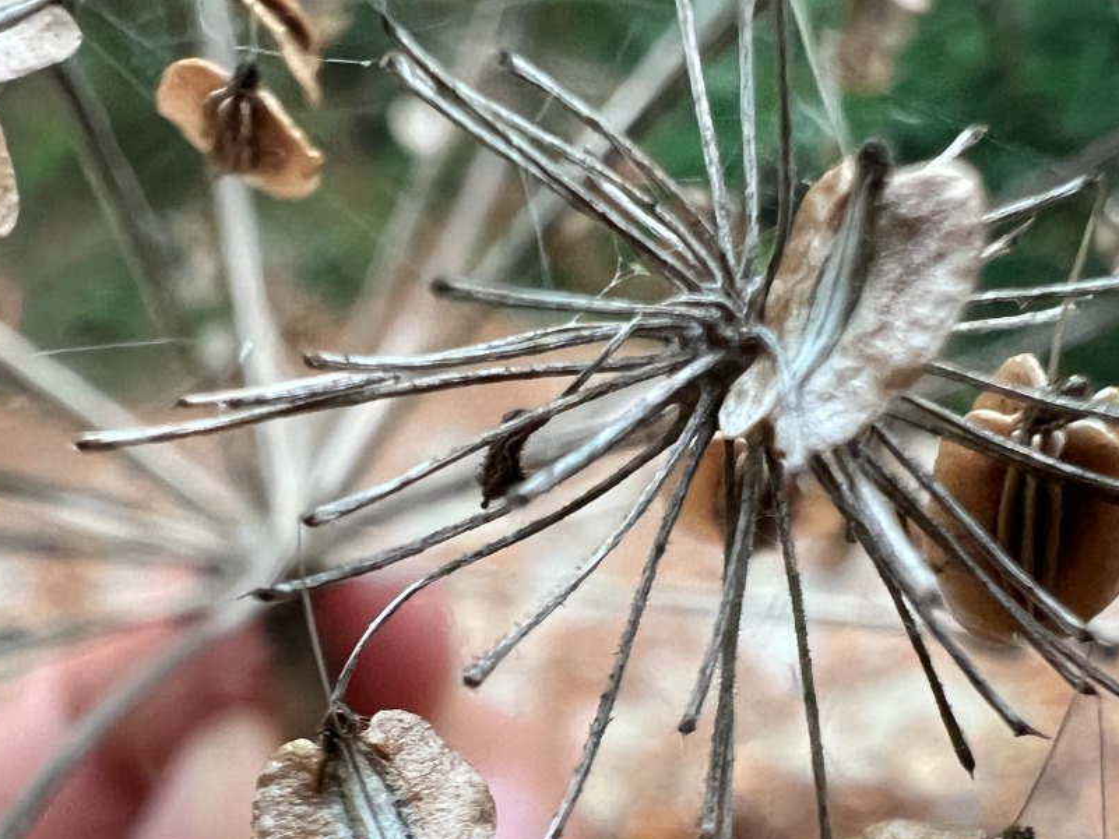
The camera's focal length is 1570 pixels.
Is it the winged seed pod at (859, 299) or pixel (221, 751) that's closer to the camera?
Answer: the winged seed pod at (859, 299)
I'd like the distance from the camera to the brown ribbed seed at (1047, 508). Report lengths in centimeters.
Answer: 5.7cm
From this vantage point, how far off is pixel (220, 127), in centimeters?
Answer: 7.0cm
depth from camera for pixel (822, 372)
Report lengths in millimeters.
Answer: 44mm
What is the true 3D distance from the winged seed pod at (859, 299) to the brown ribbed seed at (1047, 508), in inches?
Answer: 0.6in
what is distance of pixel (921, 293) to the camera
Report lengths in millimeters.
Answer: 43mm
